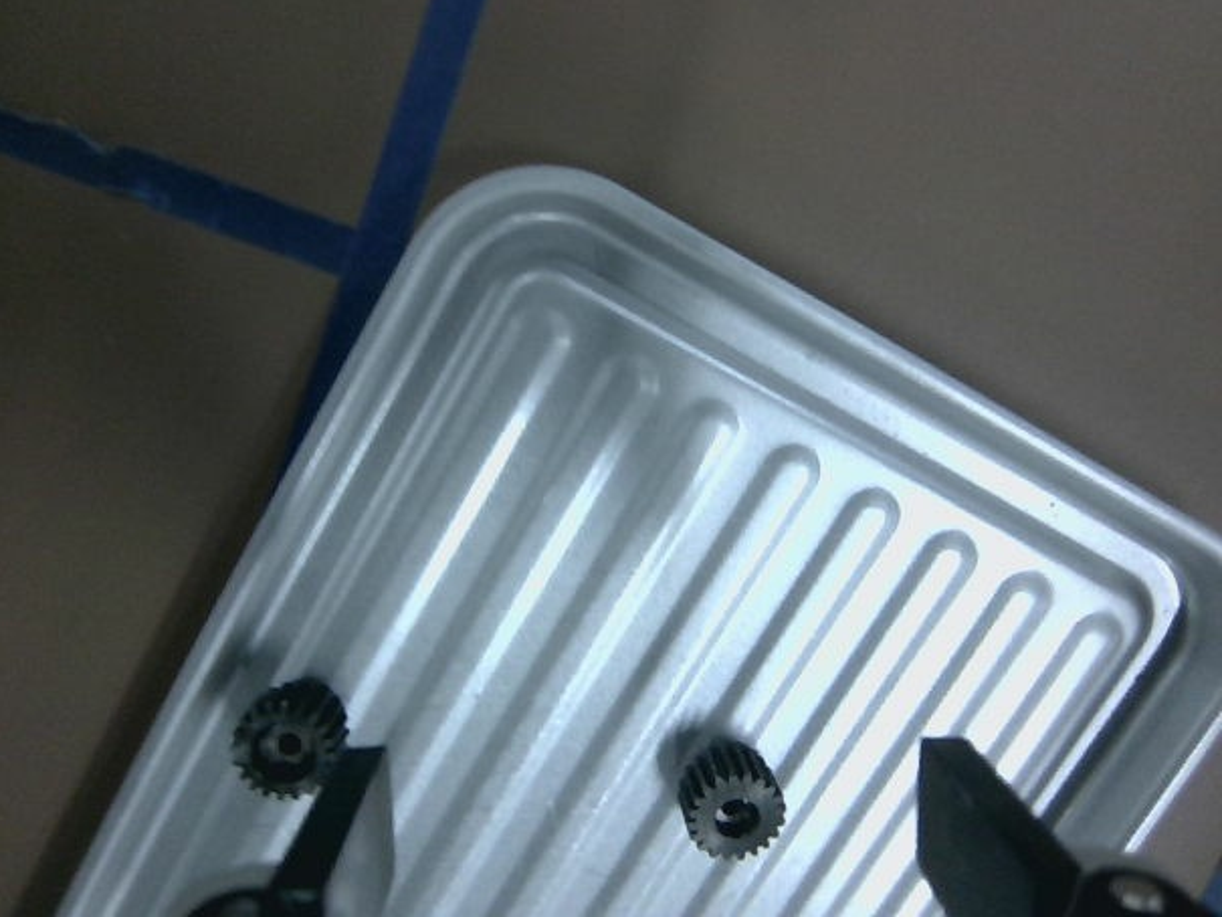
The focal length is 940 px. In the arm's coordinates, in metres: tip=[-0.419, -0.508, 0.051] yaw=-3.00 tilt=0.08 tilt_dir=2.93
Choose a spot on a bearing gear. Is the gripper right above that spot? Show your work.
Bearing gear: pixel (730, 796)
Where the gripper would land: (620, 675)
Error right in the picture ≈ 0.022 m
Error up in the picture ≈ -0.024 m
Picture right, in the arm's axes = (cos(yaw), sin(yaw)) = (cos(-3.00), sin(-3.00)) = (-0.990, -0.141)
Picture up, in the arm's axes = (-sin(yaw), cos(yaw)) = (0.141, -0.990)
Move = error right × picture right + error up × picture up = 0.022 × (-0.990, -0.141) + (-0.024) × (0.141, -0.990) = (-0.025, 0.021) m
Target = tip + move = (-0.419, -0.508) + (-0.025, 0.021) = (-0.444, -0.487) m
Length of the move = √((-0.025)² + 0.021²) = 0.033 m
Lined up (within 0.02 m)? 0.033 ≥ 0.02, so no
